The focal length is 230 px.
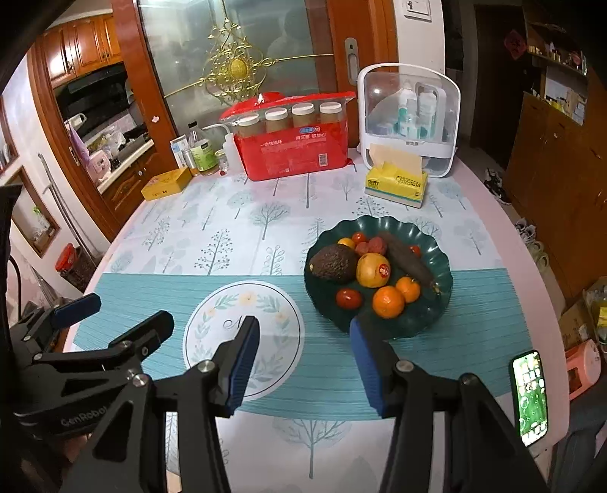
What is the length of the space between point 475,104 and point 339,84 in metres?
2.80

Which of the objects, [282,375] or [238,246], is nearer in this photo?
[282,375]

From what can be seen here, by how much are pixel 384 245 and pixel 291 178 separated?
35.9 cm

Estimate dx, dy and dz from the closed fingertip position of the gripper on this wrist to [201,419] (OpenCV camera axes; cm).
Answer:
(-3.2, 1.2, -7.6)

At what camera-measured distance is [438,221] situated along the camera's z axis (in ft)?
1.39

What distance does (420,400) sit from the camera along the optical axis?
0.06 meters

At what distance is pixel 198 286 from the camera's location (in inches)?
15.80

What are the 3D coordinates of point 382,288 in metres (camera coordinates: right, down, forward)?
(0.107, 0.038, 0.303)

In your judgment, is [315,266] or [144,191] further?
[144,191]

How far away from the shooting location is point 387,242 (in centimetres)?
35.2

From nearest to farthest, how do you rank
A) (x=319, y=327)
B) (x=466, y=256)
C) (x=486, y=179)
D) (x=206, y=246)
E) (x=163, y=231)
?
1. (x=319, y=327)
2. (x=466, y=256)
3. (x=206, y=246)
4. (x=163, y=231)
5. (x=486, y=179)

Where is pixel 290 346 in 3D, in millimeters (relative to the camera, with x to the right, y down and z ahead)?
(-19, 120, 312)

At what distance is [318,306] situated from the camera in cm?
31.8

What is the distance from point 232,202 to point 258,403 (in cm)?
47.0

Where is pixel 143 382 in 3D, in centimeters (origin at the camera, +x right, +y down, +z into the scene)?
(-6.2, 4.7, 6.4)

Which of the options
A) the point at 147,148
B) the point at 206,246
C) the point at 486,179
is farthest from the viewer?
the point at 486,179

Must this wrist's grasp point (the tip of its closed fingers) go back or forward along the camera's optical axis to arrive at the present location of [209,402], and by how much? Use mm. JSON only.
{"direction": "back", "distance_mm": 64}

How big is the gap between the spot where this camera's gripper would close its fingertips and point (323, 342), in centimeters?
19.7

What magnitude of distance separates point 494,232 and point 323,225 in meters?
0.39

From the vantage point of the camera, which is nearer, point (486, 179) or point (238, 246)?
point (238, 246)

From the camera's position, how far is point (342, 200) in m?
0.50

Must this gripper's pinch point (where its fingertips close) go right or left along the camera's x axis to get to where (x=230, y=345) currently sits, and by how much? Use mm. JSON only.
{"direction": "left", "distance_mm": 34}

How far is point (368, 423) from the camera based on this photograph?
0.23 m

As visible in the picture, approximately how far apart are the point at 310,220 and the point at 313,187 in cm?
12.3

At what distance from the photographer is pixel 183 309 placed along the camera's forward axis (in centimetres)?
37.2

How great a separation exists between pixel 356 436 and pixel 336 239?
31.5cm

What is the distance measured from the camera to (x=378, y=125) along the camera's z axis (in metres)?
0.48
